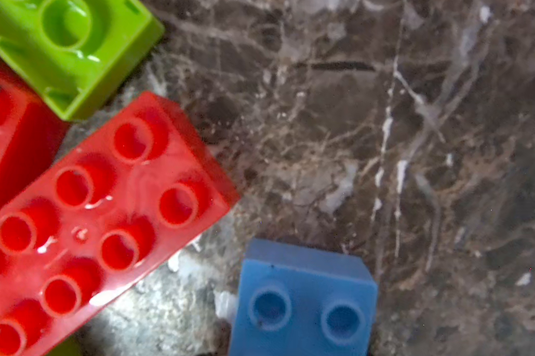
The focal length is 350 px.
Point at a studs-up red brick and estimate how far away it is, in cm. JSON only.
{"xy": [139, 190], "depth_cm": 8.0}
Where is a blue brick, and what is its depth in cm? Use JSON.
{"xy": [306, 292], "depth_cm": 8.1}
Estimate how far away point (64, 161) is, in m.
0.080
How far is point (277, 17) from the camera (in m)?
0.095
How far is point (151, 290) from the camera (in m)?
0.101
